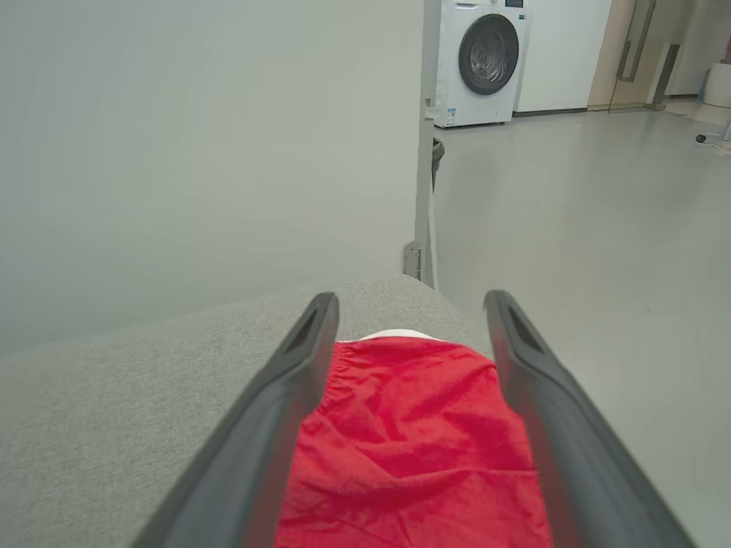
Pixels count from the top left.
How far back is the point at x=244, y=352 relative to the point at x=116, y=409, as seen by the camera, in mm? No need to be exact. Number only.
38
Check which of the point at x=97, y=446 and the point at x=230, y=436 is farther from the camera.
point at x=97, y=446
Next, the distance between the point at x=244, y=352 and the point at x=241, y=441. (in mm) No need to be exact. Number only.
208
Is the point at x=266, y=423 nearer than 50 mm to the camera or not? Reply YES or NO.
NO
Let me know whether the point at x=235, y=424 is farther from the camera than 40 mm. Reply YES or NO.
YES
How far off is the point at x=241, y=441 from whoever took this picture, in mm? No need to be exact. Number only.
65
